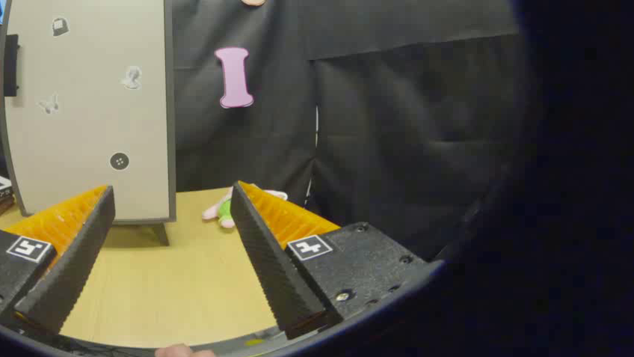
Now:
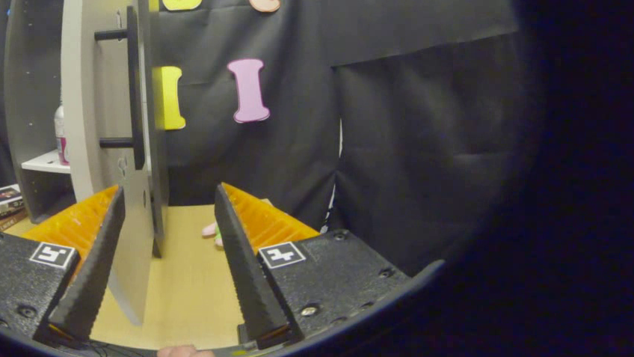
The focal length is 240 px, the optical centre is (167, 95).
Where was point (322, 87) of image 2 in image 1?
[301, 78]
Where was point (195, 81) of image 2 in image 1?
[182, 66]
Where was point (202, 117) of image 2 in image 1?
[188, 101]
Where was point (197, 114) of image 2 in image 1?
[184, 98]
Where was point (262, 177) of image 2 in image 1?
[245, 162]
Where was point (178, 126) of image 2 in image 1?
hidden
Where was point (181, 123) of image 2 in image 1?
hidden
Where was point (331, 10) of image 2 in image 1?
[312, 9]
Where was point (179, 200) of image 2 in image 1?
hidden
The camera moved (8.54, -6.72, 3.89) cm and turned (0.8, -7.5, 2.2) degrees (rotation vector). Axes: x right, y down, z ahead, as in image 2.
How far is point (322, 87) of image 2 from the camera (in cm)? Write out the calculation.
In image 1: (301, 78)
Lens distortion: too large to triangulate
Estimated depth ≈ 86.5 cm
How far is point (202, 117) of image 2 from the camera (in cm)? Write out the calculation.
In image 1: (188, 101)
Lens distortion: small
Corrected for the turn = (188, 101) rotated by (-0.8, 7.5, -2.2) degrees = (221, 103)
Disparity in x = 221 - 202 = 19 px
Pixels from centre = 221 - 167 = 54 px
Depth = (focal length * move right - pixels from centre * move ahead) / disparity = (240 * 8.54 - 54 * 3.89) / 19 = (2049.6 - 210.06) / 19 = 1839.54 / 19 = 96.8 cm
